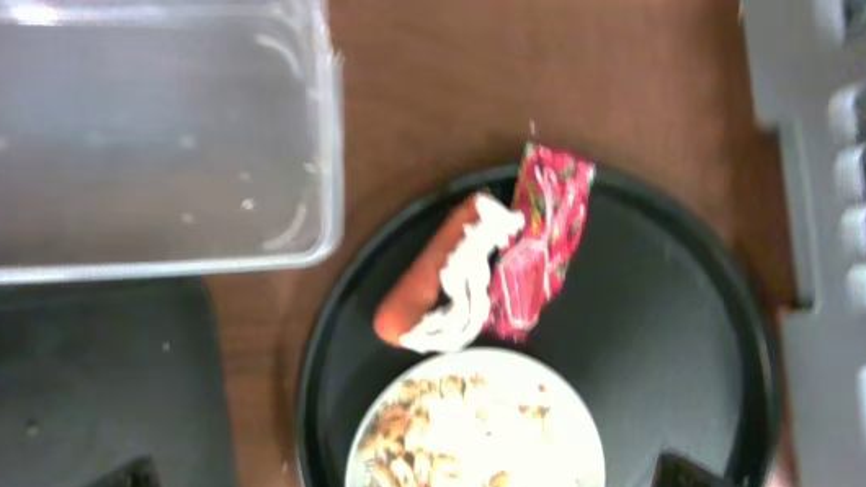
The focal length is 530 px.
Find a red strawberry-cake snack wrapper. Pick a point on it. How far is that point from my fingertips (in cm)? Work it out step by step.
Where the fingertips would meet: pixel (406, 483), depth ≈ 9.5 cm
Red strawberry-cake snack wrapper: pixel (553, 187), depth ≈ 37.5 cm
Forward = object depth − fingertip depth = 37.5 − 9.5 = 28.0 cm
Right of the fingertips ≈ 10.1 cm
Down from the fingertips ≈ -11.0 cm
Distance = √(forward² + right² + down²) = √(28.0² + 10.1² + (-11.0)²) = 31.7 cm
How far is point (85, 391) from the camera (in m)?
0.355
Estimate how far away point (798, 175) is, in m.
0.415
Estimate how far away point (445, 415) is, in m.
0.376
